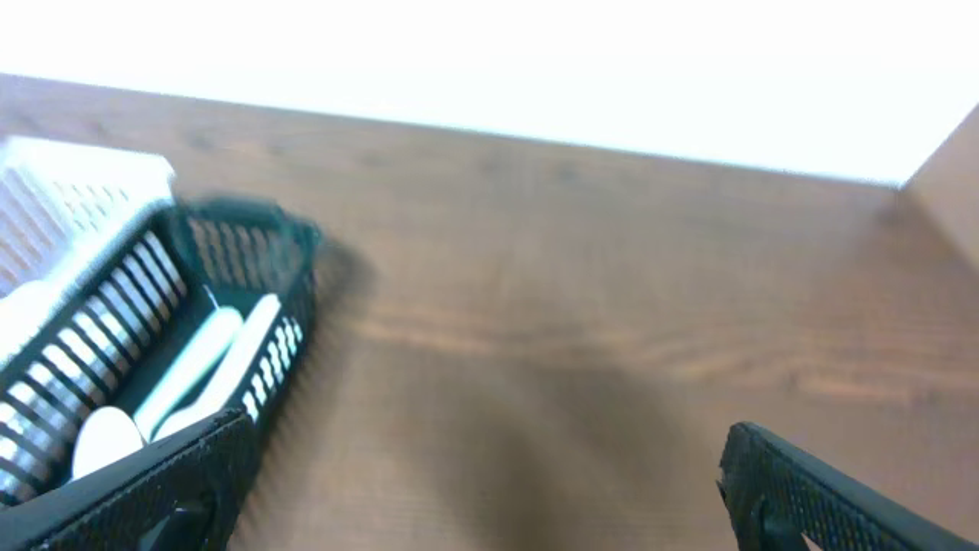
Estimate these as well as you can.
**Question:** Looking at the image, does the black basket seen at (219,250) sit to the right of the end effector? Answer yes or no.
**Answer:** no

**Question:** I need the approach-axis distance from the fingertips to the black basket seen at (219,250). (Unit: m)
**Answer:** 0.279

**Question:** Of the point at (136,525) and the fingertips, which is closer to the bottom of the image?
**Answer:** the point at (136,525)

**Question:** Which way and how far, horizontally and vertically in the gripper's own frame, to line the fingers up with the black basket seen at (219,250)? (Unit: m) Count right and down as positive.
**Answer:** -0.206, 0.070

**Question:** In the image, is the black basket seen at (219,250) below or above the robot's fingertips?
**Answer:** above

